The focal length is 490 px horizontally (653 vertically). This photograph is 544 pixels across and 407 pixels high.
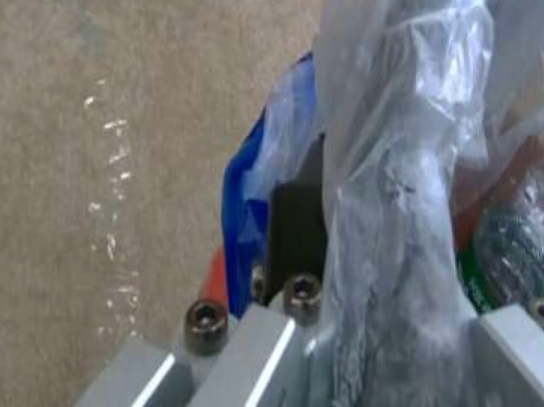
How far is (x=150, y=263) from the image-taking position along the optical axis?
18.14 inches

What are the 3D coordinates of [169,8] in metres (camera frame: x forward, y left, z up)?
(0.572, 0.120, 0.172)

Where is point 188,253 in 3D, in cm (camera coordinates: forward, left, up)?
(47.7, 8.0, -3.6)

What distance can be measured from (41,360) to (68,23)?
0.866 ft

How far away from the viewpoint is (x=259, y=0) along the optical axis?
634 mm

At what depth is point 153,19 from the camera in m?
0.558

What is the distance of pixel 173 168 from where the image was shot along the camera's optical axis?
1.646ft

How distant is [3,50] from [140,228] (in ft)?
0.621

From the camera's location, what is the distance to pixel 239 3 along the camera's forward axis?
0.618 metres

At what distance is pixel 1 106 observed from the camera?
461mm

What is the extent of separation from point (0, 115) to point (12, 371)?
0.179m

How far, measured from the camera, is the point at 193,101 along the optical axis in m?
0.538

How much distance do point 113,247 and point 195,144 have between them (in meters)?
0.121

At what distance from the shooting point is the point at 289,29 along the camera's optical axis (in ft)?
2.091

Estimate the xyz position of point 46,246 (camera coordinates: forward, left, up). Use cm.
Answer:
(43.3, 19.5, -2.8)

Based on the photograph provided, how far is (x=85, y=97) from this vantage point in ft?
1.621

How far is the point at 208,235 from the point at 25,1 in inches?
10.39

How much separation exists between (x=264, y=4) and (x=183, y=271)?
304mm
